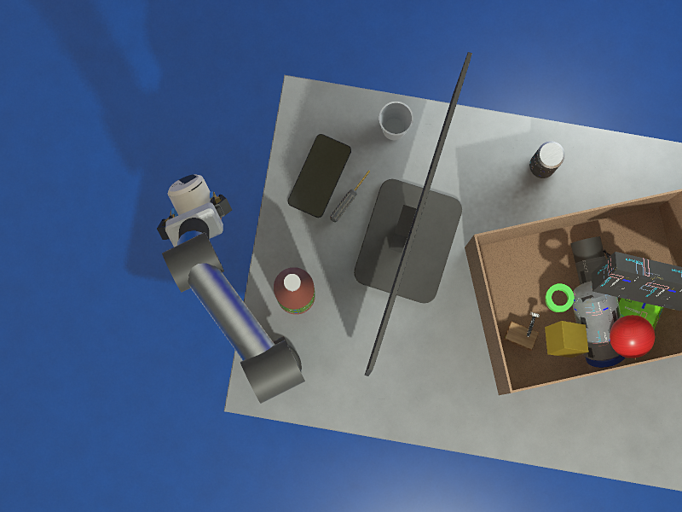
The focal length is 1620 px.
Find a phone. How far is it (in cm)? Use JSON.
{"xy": [319, 176], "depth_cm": 322.9}
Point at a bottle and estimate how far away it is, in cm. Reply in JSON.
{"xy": [294, 290], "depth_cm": 292.1}
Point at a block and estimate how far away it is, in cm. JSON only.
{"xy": [519, 336], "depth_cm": 317.2}
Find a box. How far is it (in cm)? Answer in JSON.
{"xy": [639, 281], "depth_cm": 295.4}
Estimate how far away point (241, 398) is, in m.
3.191
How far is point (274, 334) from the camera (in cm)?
320.5
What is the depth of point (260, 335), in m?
2.645
